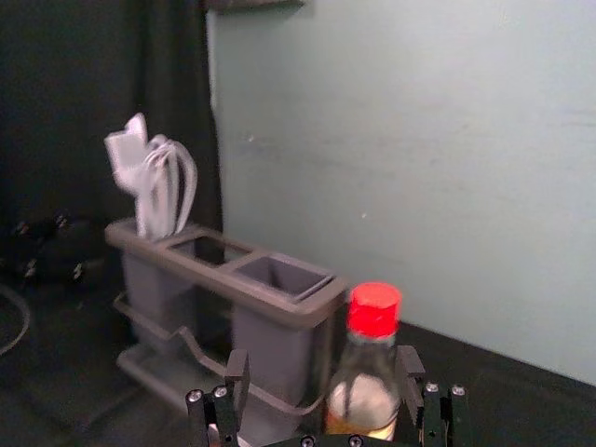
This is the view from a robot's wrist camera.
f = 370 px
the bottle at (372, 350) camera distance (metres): 0.23
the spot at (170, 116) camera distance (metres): 0.91
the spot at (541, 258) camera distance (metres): 0.65
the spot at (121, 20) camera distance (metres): 0.78
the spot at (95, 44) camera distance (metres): 0.76
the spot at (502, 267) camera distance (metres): 0.69
